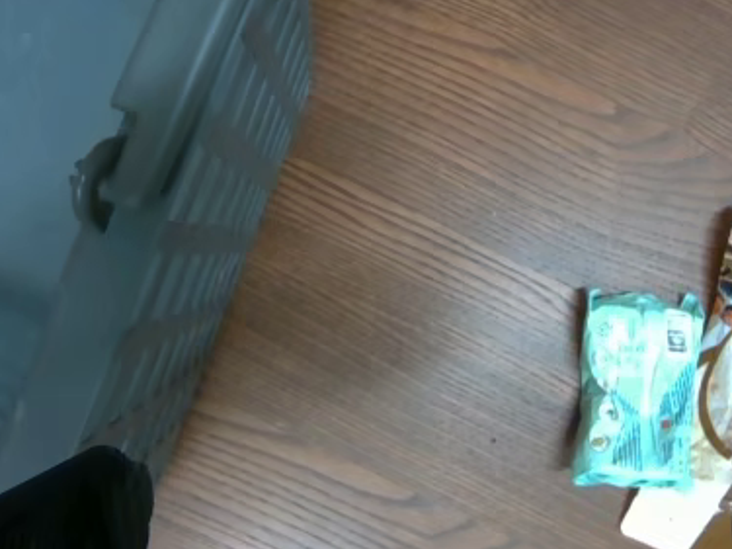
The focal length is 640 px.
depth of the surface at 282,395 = 41.4 cm
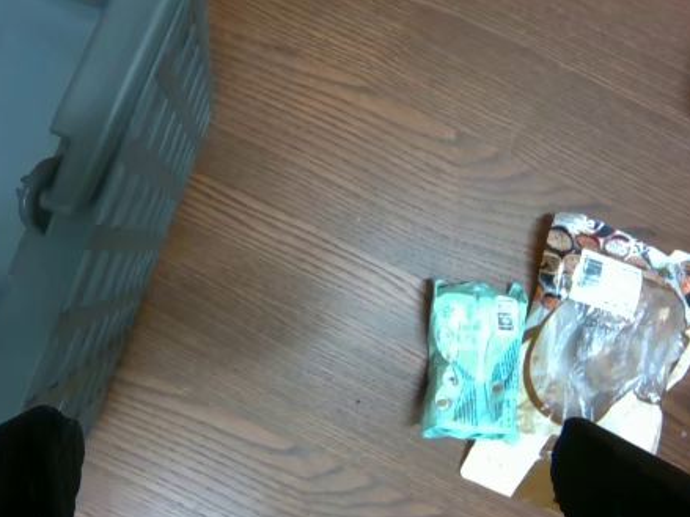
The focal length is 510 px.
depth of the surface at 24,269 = 14.9 cm
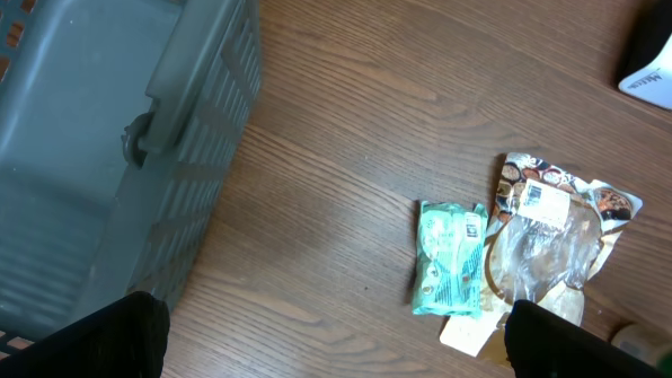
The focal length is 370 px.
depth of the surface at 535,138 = 42.0 cm
